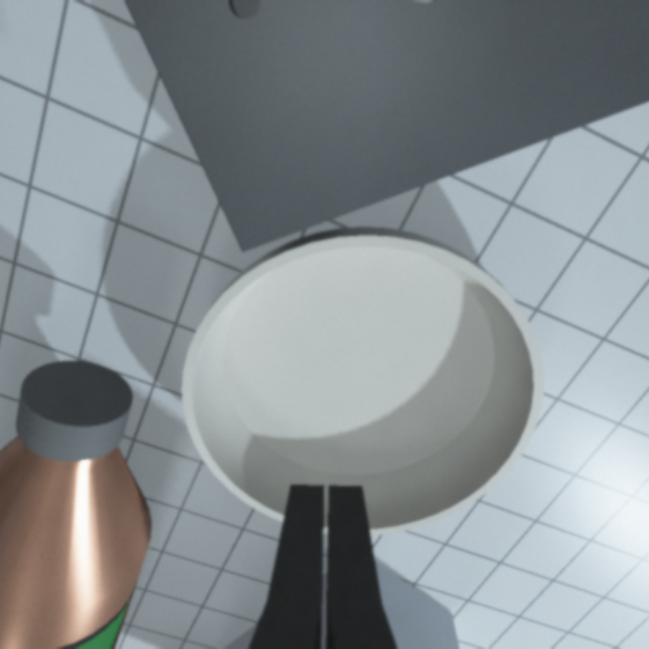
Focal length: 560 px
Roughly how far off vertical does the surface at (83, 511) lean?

43°.

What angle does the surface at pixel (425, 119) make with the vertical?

90°.

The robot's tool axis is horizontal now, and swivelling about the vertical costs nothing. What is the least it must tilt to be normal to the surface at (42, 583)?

58°.

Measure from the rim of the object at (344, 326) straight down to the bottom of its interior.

0.021 m.

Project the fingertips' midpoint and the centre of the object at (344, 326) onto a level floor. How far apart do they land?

0.014 m.

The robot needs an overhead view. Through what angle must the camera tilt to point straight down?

27°.

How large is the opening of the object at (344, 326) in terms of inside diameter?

0.105 m.

